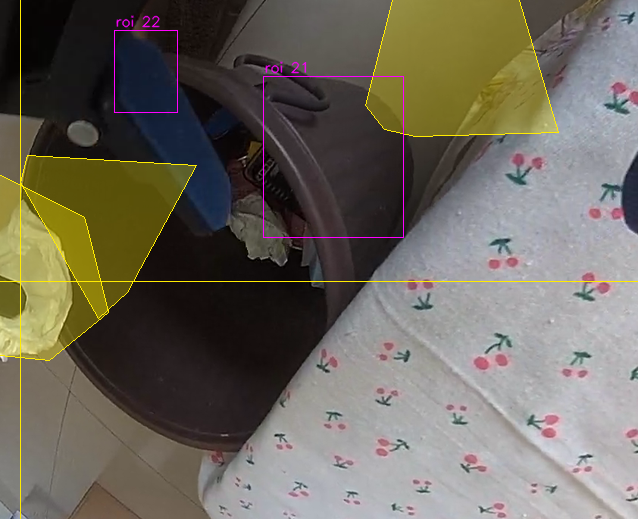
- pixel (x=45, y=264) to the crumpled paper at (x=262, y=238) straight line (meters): 0.271
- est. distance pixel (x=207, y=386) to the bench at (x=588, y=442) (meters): 0.281
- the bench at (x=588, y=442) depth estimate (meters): 0.165
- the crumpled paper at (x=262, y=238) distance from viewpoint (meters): 0.474
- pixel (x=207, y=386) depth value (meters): 0.355
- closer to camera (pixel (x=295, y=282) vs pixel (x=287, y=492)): pixel (x=287, y=492)
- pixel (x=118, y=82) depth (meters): 0.074
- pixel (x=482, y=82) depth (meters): 0.409
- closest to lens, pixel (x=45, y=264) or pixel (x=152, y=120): pixel (x=152, y=120)
